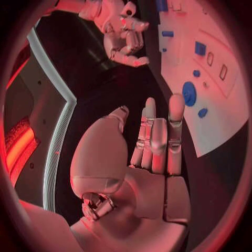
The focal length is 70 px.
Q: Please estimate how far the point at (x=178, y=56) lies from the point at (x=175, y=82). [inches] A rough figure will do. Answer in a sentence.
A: The actual distance between the point at (x=178, y=56) and the point at (x=175, y=82) is close to 3 in.
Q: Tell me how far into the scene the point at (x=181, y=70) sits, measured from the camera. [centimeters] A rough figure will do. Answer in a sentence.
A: The distance between the lens and the point at (x=181, y=70) is 15 cm.
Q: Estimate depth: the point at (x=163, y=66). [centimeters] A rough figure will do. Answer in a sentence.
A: Seen from the camera, the point at (x=163, y=66) lies at a depth of 25 cm.
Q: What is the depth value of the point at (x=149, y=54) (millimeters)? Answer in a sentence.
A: The estimated depth of the point at (x=149, y=54) from the camera is 367 mm.
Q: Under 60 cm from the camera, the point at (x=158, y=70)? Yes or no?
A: yes
